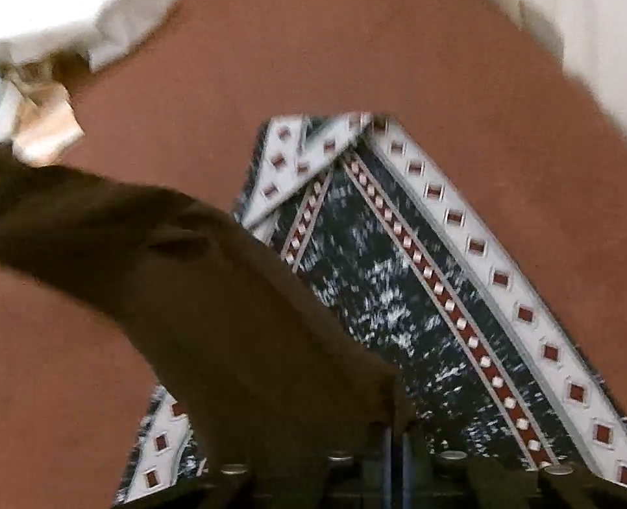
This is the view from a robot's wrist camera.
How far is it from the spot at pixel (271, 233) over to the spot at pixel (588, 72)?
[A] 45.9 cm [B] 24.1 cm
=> [B] 24.1 cm
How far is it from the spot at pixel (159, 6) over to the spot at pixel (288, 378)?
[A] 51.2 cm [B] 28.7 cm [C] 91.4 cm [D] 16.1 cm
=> [A] 51.2 cm
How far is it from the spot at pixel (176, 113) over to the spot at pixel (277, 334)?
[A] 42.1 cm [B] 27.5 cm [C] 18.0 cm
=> [B] 27.5 cm
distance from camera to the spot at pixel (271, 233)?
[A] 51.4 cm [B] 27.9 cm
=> [B] 27.9 cm
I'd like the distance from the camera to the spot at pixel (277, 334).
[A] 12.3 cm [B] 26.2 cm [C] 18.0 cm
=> [C] 18.0 cm
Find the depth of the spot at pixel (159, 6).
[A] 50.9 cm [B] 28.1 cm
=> [A] 50.9 cm
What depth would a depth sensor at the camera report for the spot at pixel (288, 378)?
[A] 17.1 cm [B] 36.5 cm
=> [A] 17.1 cm
